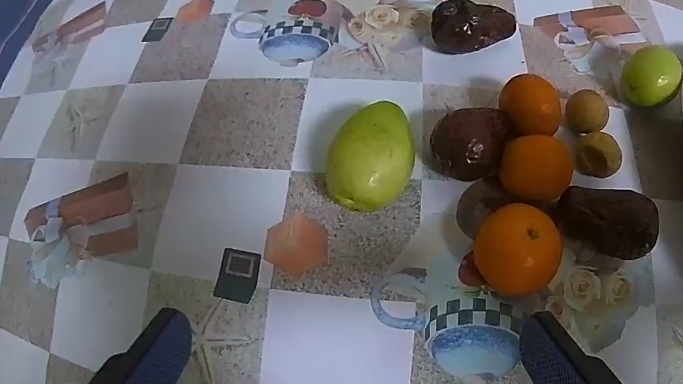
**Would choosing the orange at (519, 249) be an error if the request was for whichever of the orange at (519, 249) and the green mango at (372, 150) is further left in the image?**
yes

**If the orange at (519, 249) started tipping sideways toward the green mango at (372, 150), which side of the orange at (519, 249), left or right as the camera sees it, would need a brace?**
left

